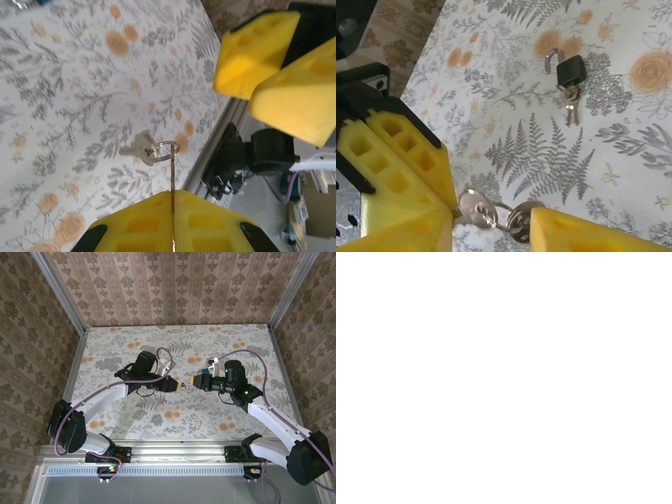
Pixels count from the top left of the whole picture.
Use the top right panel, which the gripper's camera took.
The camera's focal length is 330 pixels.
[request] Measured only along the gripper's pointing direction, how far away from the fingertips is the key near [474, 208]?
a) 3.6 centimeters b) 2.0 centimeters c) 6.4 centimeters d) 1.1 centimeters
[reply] a
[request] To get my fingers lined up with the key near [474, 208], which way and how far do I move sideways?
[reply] left 0.6 centimeters
